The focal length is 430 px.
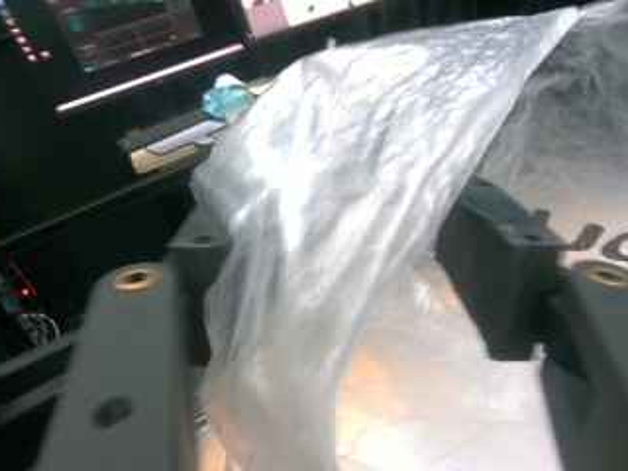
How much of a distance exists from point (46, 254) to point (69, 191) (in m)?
0.247

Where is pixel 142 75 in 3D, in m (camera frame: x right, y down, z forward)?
(-0.512, -0.479, 1.279)

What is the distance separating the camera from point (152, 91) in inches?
55.33

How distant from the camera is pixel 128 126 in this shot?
57.55 inches

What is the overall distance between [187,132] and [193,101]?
363mm

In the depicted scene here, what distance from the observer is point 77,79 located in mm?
1214

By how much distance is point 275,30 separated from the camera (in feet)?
4.557

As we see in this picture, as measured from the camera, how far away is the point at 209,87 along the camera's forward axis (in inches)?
56.44

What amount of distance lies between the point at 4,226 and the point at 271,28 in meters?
1.201

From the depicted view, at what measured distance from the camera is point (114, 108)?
4.680 ft

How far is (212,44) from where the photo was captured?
133.9cm

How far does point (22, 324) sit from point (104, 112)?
0.781m

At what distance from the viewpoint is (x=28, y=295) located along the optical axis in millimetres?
1580

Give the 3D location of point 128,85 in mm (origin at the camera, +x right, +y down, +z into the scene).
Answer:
(-550, -446, 1272)

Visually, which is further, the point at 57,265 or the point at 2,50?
the point at 57,265

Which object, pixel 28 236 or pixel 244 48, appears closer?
pixel 28 236

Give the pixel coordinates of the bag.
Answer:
(354, 226)

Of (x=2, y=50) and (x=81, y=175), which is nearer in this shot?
(x=2, y=50)
